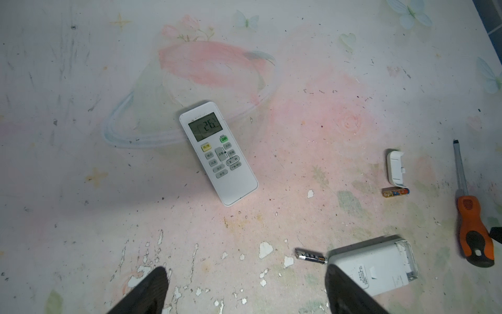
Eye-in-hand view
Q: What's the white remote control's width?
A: 5.4cm
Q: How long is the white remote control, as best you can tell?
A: 13.1cm
